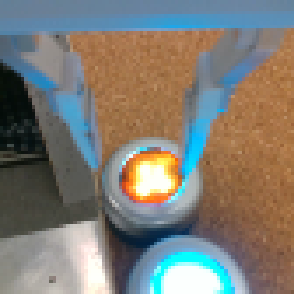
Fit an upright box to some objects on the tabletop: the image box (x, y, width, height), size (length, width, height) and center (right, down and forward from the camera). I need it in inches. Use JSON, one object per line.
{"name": "gray round container", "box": [102, 136, 101, 106], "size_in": [2.6, 2.5, 1.6], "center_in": [0.1, 1.3, 9.8]}

